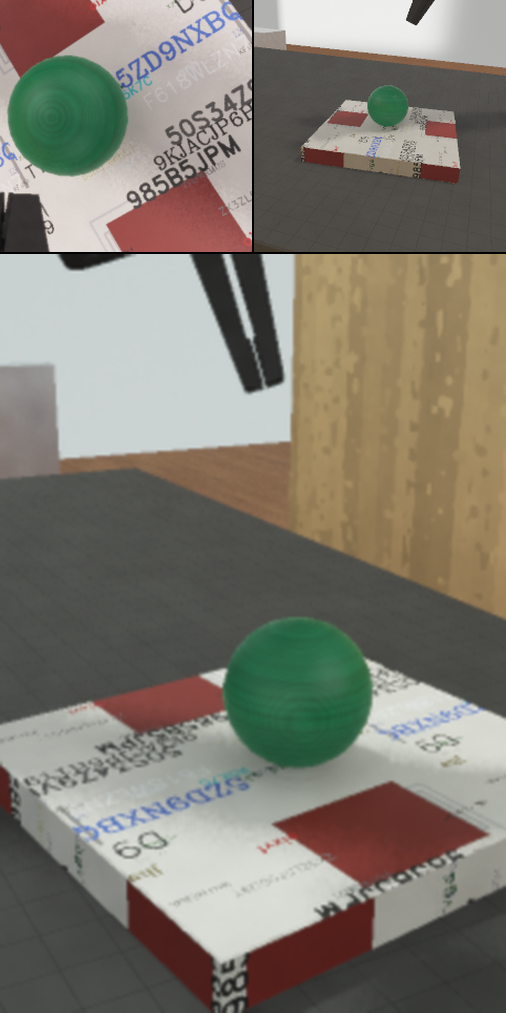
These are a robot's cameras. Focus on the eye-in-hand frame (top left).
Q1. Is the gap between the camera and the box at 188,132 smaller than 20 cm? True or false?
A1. false

